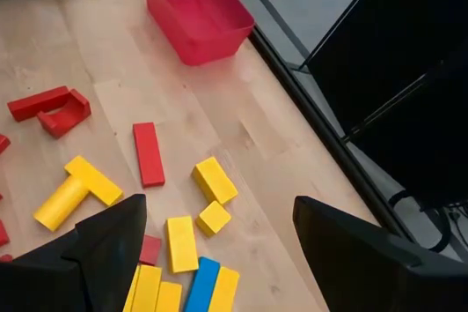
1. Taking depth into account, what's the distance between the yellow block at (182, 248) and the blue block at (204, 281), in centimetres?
roughly 4.6 cm
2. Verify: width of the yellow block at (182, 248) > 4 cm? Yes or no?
no
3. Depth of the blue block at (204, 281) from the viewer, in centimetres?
roughly 32.3 cm
